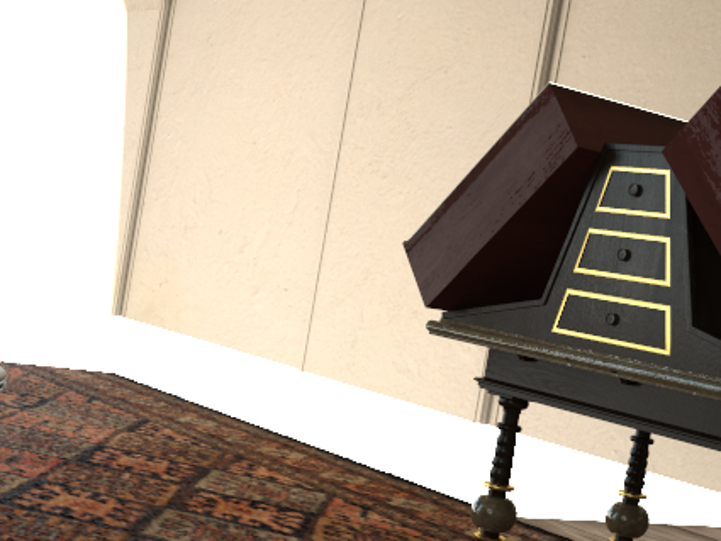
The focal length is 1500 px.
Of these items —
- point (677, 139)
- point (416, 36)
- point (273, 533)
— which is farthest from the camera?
point (416, 36)

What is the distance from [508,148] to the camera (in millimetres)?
4689

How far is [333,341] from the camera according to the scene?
16182 millimetres

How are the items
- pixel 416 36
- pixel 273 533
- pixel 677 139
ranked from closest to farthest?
1. pixel 677 139
2. pixel 273 533
3. pixel 416 36

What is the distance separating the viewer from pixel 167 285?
1957 centimetres

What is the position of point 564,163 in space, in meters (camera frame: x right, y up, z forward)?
(0.61, 0.32, 4.48)

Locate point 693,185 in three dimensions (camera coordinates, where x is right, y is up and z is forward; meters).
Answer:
(0.90, 0.23, 4.04)

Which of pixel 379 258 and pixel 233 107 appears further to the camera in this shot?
pixel 233 107

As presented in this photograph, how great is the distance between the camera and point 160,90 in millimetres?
20405

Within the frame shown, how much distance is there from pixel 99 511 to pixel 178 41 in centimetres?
1408

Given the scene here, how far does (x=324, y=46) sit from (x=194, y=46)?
123 inches

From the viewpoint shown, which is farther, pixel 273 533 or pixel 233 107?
pixel 233 107

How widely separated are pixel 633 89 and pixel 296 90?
552 centimetres

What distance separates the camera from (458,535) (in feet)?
25.2

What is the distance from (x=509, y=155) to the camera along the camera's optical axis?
4.68 m

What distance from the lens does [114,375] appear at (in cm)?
1260

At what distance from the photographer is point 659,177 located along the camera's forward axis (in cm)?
428

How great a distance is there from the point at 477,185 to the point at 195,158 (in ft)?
48.7

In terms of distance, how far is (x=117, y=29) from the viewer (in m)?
21.5

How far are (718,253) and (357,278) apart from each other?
1180cm

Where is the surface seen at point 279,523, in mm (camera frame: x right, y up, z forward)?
(-391, -1216, 7196)

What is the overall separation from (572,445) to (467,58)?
163 inches

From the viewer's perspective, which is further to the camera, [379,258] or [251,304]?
[251,304]
